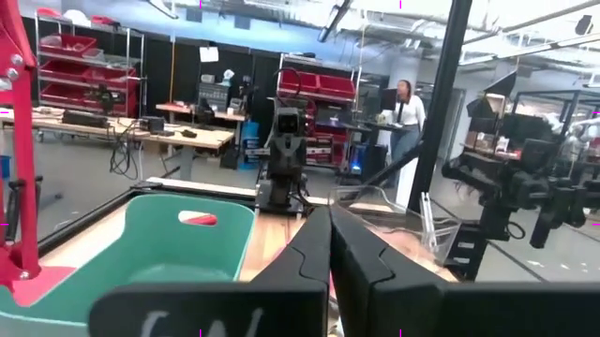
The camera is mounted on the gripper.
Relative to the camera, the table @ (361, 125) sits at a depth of four hundred twenty-two centimetres.
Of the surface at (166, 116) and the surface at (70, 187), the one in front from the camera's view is the surface at (70, 187).
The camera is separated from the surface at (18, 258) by thirty-three centimetres.
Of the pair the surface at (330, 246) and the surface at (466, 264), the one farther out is the surface at (466, 264).
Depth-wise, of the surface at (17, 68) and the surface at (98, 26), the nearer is the surface at (17, 68).
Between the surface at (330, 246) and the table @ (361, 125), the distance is four hundred twenty-seven centimetres.
